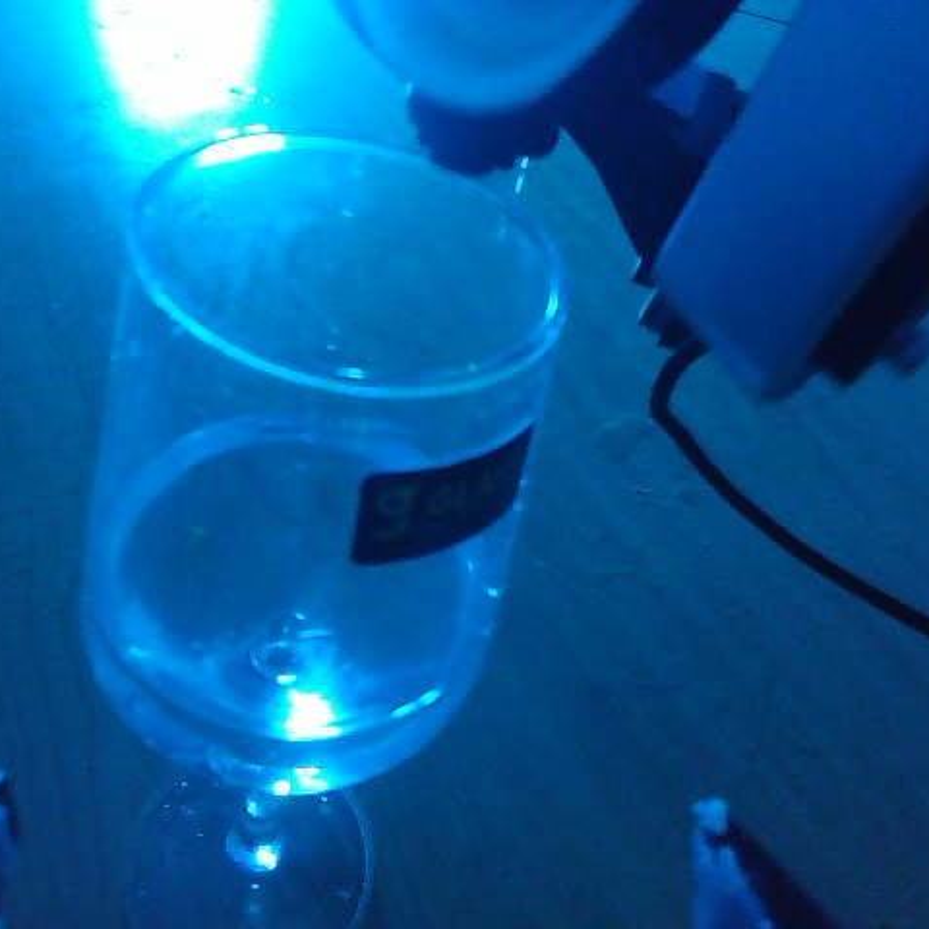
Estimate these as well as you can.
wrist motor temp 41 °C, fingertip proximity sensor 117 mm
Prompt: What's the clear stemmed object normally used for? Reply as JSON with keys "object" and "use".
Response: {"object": "stemmed glass", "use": "drinking beverages"}

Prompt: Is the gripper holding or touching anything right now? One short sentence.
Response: No, the gripper doesn't appear to be holding or touching anything.

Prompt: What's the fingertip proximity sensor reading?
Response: It reads 117 mm

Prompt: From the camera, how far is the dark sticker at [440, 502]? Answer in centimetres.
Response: 10.9 cm.

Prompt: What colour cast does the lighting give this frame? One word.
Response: Blue

